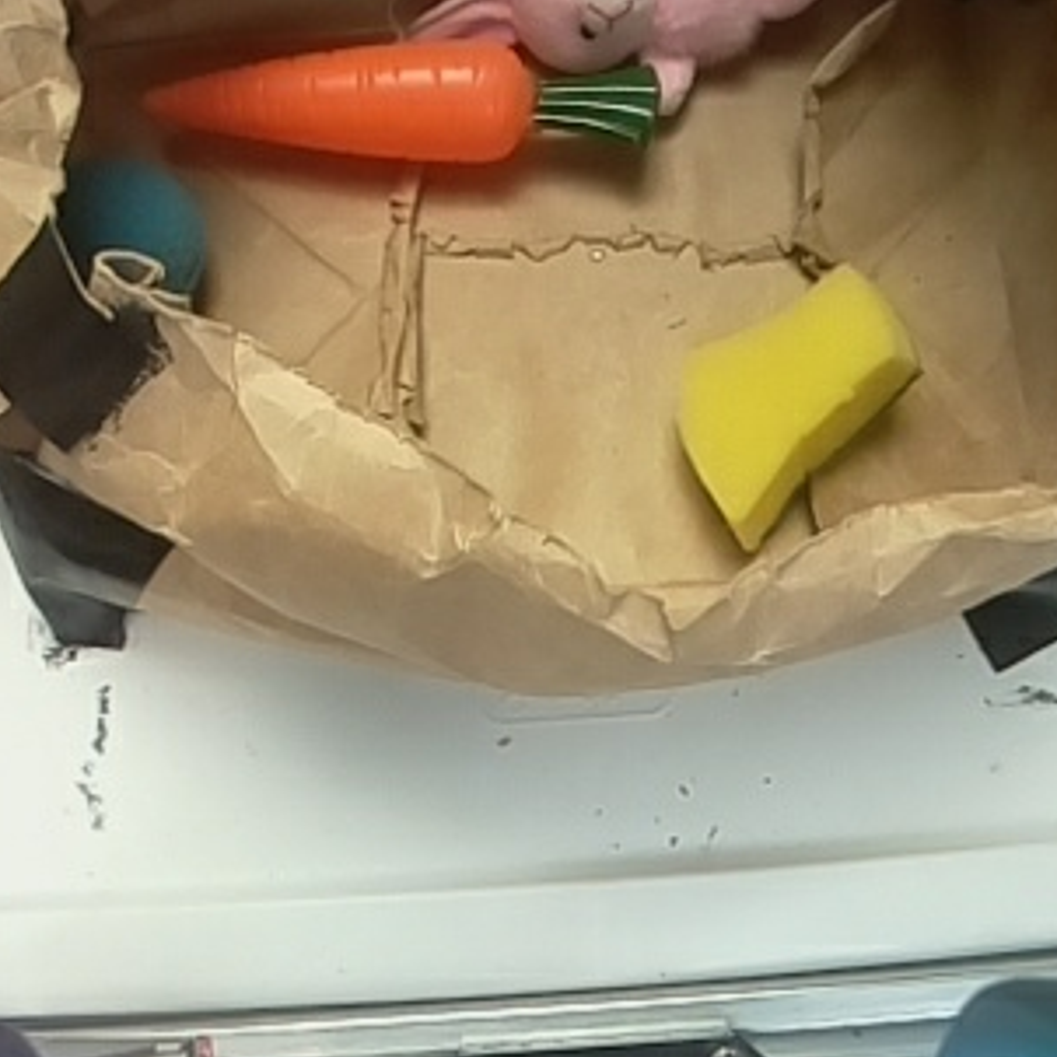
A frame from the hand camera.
Lengthwise, the yellow sponge located at (789, 386) comes in at around 5.6 cm.
Measured across, the yellow sponge located at (789, 386) comes to 3.6 cm.
The yellow sponge located at (789, 386) and the white tray located at (176, 824) are 18.0 cm apart.
